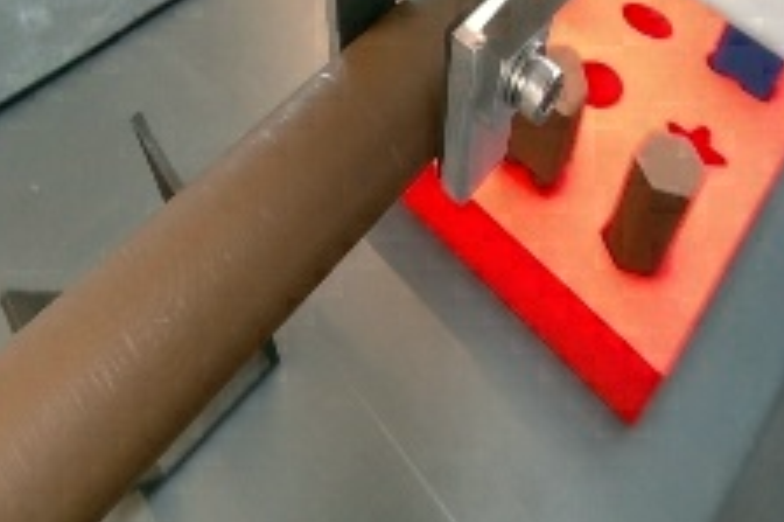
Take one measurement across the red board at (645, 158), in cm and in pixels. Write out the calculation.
True span ≈ 18.2 cm
Edges: (518, 310), (717, 74)
Span in the image = √((717 - 518)² + (310 - 74)²) = 309 px
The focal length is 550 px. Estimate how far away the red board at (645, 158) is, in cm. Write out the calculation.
Distance = focal length × true span / span in the image = 550 × 18.2 / 309 = 32.4 cm
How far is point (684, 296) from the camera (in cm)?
28.4
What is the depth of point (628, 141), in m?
0.34
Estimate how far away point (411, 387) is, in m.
0.32
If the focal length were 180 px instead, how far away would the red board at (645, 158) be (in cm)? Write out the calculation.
Distance = focal length × true span / span in the image = 180 × 18.2 / 309 = 10.6 cm
